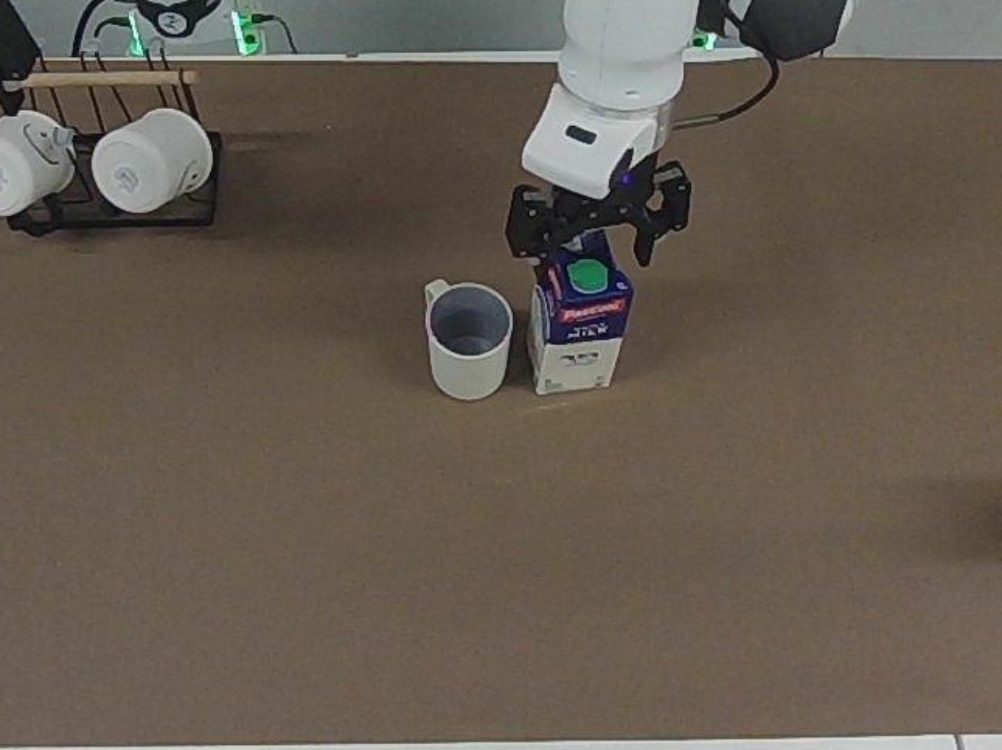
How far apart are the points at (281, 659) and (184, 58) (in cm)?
83.5
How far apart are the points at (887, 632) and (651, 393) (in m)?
0.295
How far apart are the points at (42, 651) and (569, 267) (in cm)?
55.9
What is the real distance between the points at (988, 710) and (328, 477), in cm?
60.8
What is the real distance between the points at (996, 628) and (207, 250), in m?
0.860
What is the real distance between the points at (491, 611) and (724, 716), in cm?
21.1
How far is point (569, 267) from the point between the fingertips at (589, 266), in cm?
2.2
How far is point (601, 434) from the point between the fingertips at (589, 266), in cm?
20.3
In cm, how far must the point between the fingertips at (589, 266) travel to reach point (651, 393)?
20.6
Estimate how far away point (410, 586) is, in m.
0.855
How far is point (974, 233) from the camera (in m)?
1.098
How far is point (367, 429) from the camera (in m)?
0.943
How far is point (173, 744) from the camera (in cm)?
77.7
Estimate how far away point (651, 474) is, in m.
0.921
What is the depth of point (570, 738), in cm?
78.5
